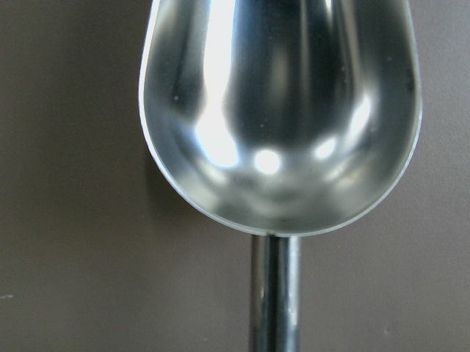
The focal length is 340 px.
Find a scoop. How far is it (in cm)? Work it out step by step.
Pixel: (280, 105)
Endpoints: (165, 176), (400, 176)
Size in pixels = 400 − 165 = 235 px
Real size ≈ 9.5 cm
Depth = focal length × real size ÷ size in pixels = 340 × 9.5 ÷ 235 = 13.7 cm
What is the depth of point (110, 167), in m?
0.16
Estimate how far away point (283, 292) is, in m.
0.12
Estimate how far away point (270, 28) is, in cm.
13.9
